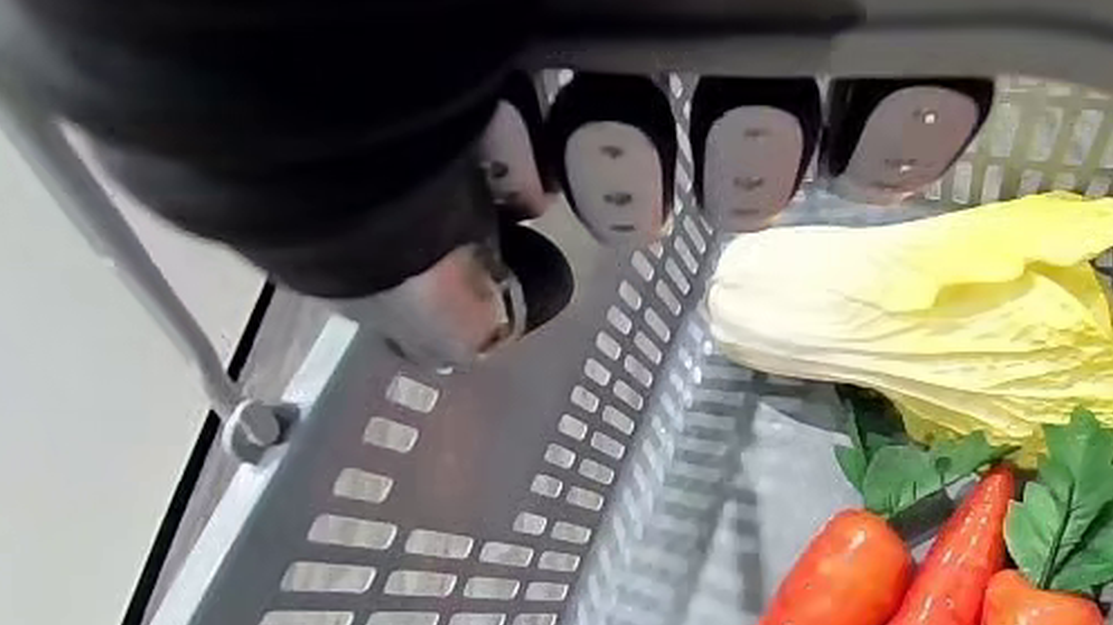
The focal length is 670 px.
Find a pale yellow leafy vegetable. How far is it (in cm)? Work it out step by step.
Location: (973, 314)
Edges: (928, 219), (931, 437)
Size in pixels = √((931 - 928)² + (437 - 219)²) = 218 px
Physical size ≈ 9.0 cm
Depth = focal length × physical size / size in pixels = 670 × 9.0 / 218 = 27.7 cm
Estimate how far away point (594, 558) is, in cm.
31.5
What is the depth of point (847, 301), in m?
0.272
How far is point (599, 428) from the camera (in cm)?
29.7
